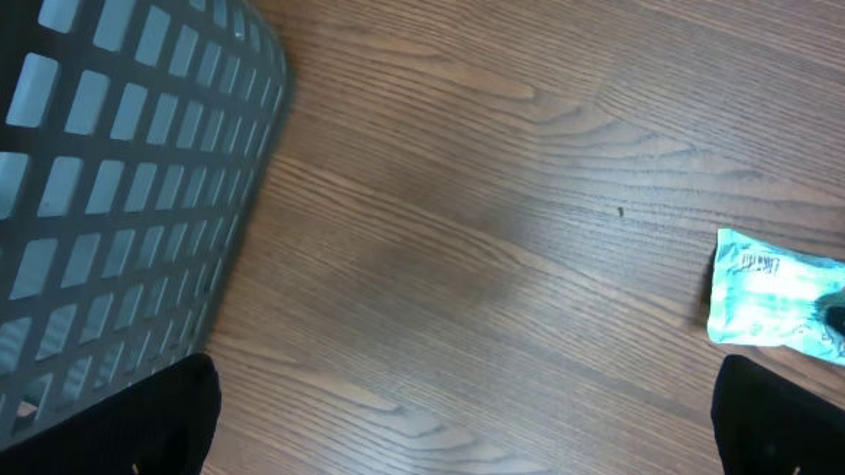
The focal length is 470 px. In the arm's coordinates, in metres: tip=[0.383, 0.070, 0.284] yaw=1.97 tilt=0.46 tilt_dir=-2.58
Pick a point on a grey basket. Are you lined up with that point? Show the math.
Grey basket: at (142, 78)
Spot straight below the gripper: (486, 255)
Offset right in the picture ≈ -0.157 m
Offset up in the picture ≈ 0.096 m
Picture right, in the arm's axes = (cos(yaw), sin(yaw)) = (cos(1.97), sin(1.97)) = (-0.389, 0.921)
Picture up, in the arm's axes = (-sin(yaw), cos(yaw)) = (-0.921, -0.389)
Move = offset right × picture right + offset up × picture up = -0.157 × (-0.389, 0.921) + 0.096 × (-0.921, -0.389) = (-0.027, -0.182) m
Goal = tip + move = (0.383, 0.070) + (-0.027, -0.182) = (0.356, -0.112) m
Distance to move = √((-0.027)² + (-0.182)²) = 0.184 m
Lined up (within 0.02 m)? 0.184 ≥ 0.02, so no
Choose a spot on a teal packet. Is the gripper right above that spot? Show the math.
Teal packet: at (771, 280)
Spot straight below the gripper: (486, 255)
Offset right in the picture ≈ 0.207 m
Offset up in the picture ≈ -0.013 m
Picture right, in the arm's axes = (cos(yaw), sin(yaw)) = (cos(1.97), sin(1.97)) = (-0.389, 0.921)
Picture up, in the arm's axes = (-sin(yaw), cos(yaw)) = (-0.921, -0.389)
Move = offset right × picture right + offset up × picture up = 0.207 × (-0.389, 0.921) + (-0.013) × (-0.921, -0.389) = (-0.069, 0.196) m
Goal = tip + move = (0.383, 0.070) + (-0.069, 0.196) = (0.314, 0.266) m
Distance to move = √((-0.069)² + 0.196²) = 0.208 m
Lined up (within 0.02 m)? 0.208 ≥ 0.02, so no
